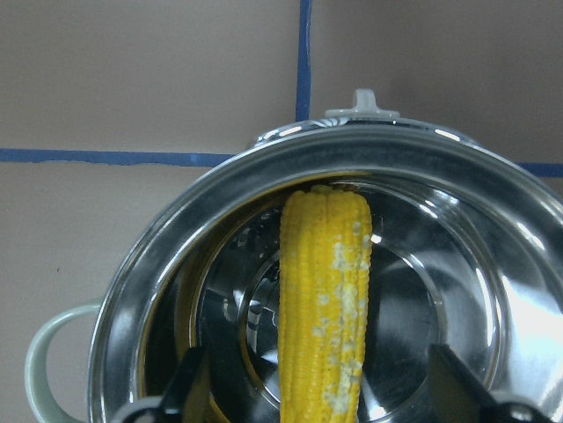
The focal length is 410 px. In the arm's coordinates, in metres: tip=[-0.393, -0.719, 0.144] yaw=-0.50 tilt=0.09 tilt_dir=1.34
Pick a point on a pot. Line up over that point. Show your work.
Pot: at (466, 277)
Going straight down, the gripper lands at: (311, 322)
Error right in the image ≈ 0.095 m
Error up in the image ≈ 0.014 m
Image right, in the arm's axes = (cos(yaw), sin(yaw)) = (cos(-0.50), sin(-0.50)) = (0.878, -0.479)
Image up, in the arm's axes = (-sin(yaw), cos(yaw)) = (0.479, 0.878)
Move = error right · image right + error up · image up = 0.095 · (0.878, -0.479) + 0.014 · (0.479, 0.878) = (0.090, -0.033) m
Target = tip + move = (-0.393, -0.719) + (0.090, -0.033) = (-0.303, -0.752) m
Length of the move = √(0.090² + (-0.033)²) = 0.096 m
Already lined up (within 0.02 m)? 0.096 ≥ 0.02, so no
